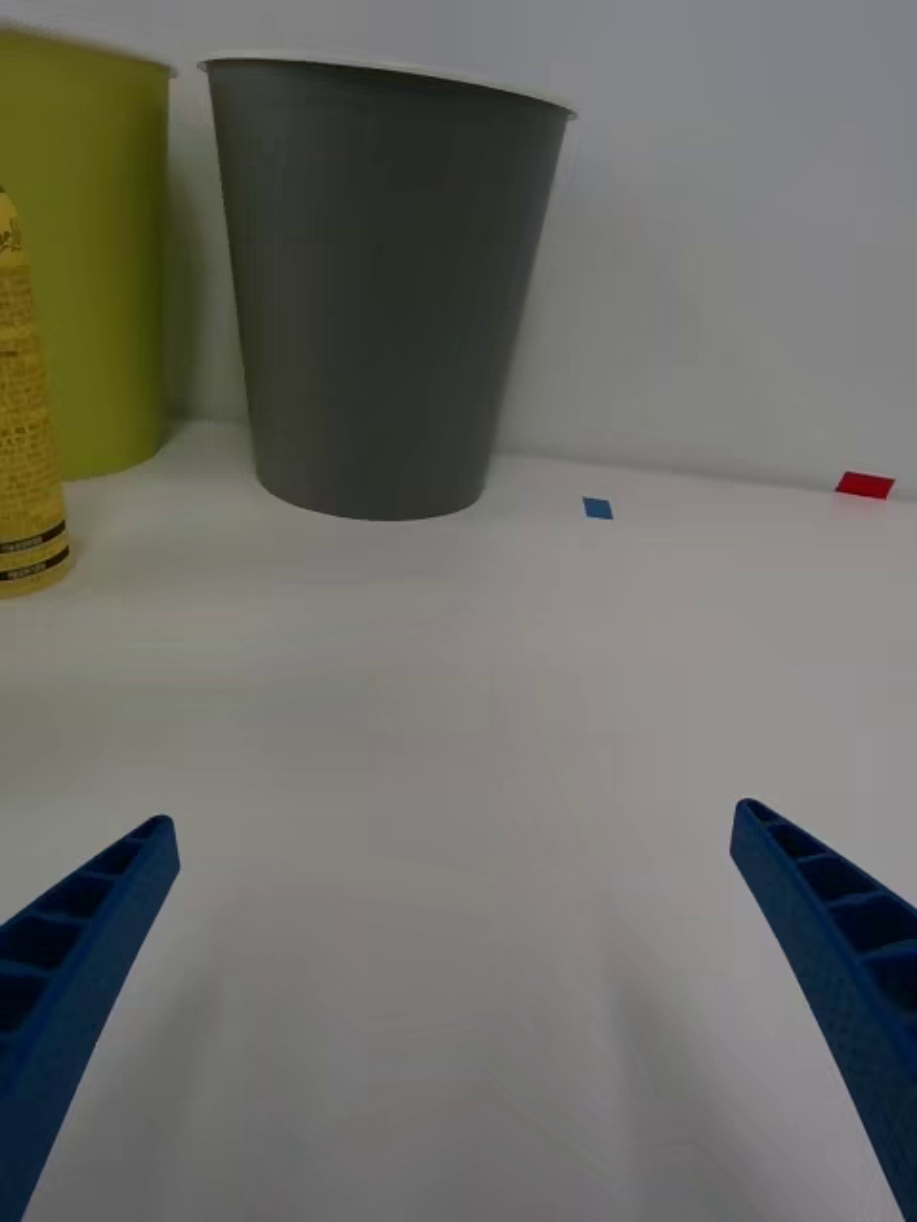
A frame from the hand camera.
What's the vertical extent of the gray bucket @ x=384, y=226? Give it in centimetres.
22.3 centimeters

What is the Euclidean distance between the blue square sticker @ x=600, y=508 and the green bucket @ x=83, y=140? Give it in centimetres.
36.8 centimeters

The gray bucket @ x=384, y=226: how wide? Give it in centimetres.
16.8 centimeters

